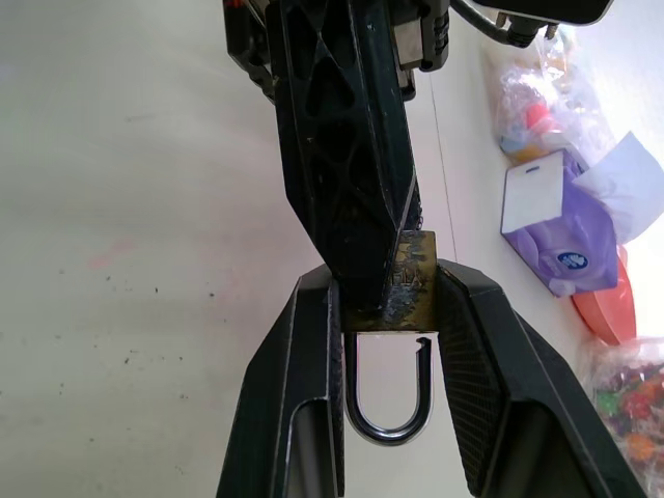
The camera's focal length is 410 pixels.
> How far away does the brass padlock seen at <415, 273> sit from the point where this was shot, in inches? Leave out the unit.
4
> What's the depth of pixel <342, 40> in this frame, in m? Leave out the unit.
0.08
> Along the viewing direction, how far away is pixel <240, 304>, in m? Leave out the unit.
0.18
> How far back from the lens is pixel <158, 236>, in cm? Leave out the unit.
16
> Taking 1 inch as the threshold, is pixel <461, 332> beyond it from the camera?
Yes
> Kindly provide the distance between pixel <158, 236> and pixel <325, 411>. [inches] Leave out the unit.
5
